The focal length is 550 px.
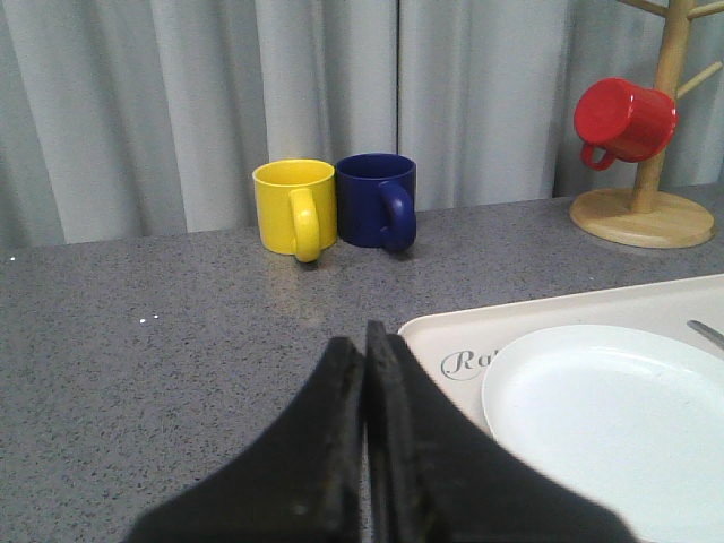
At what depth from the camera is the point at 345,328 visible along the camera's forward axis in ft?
1.55

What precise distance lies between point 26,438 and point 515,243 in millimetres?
470

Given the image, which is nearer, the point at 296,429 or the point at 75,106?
the point at 296,429

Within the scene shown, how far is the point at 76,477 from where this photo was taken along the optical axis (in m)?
0.34

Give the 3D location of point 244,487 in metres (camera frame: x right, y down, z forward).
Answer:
(-0.014, 0.028, 0.064)

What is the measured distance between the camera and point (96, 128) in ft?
1.98

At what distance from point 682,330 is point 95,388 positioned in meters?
0.46

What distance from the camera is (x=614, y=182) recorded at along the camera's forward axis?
0.73 meters

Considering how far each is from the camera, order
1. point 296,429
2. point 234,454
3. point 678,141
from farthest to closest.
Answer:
point 678,141 > point 234,454 > point 296,429

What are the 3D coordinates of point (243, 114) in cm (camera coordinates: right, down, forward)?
(-13.8, -15.2, 64.2)

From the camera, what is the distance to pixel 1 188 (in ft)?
2.09

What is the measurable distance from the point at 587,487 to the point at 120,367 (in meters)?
0.34

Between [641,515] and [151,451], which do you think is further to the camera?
[151,451]

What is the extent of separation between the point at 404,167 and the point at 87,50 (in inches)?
13.83

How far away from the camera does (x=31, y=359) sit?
0.45 metres

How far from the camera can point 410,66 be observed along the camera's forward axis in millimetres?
614

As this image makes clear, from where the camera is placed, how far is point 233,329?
18.82 inches

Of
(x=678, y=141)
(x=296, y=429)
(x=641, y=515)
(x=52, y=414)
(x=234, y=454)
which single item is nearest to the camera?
(x=296, y=429)

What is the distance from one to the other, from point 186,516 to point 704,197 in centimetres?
78.2

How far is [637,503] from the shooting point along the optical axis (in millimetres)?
309

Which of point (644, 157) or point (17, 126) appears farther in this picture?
point (17, 126)

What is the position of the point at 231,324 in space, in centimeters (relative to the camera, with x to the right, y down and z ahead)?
(-11.5, 6.8, 48.5)

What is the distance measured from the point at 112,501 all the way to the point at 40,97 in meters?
0.43
